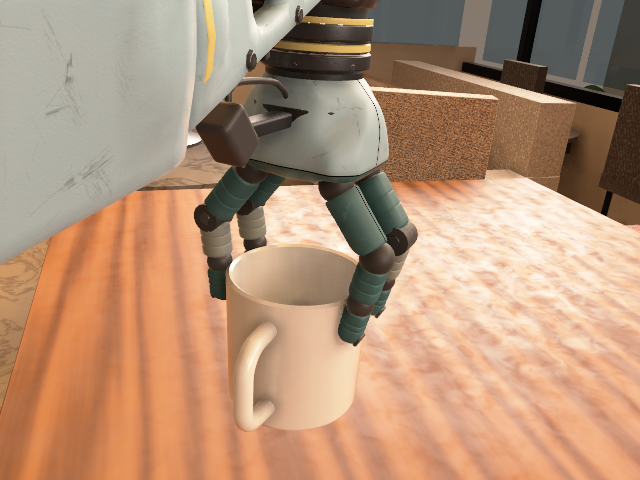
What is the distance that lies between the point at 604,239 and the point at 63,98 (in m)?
1.189

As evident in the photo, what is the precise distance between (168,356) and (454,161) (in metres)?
1.059

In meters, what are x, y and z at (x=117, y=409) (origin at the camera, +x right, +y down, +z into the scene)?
(-0.208, 0.174, 0.586)

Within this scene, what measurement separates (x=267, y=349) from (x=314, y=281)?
3.34 inches

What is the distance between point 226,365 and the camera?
0.666 metres

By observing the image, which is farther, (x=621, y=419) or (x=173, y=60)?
(x=621, y=419)

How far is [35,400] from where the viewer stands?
0.591 metres

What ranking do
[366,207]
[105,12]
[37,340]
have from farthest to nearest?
[37,340] > [366,207] > [105,12]

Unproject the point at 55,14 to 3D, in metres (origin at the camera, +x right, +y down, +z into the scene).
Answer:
(-0.040, -0.034, 0.086)

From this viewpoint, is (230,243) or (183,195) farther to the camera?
(183,195)

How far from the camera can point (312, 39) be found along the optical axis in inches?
10.92

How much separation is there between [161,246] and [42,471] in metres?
0.492

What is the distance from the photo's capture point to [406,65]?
3152 millimetres

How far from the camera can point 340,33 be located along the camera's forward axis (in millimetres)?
278

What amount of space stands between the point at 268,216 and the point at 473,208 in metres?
0.452

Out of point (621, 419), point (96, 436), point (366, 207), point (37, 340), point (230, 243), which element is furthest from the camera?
point (37, 340)

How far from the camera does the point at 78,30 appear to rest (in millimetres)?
91

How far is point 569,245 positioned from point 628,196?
1.336 meters

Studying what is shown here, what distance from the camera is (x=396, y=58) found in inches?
141.47

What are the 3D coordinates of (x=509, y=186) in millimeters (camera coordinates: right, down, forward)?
(469, -132, 1414)

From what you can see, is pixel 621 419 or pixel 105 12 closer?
pixel 105 12

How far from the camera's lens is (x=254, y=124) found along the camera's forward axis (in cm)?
26.3

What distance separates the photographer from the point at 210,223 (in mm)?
346
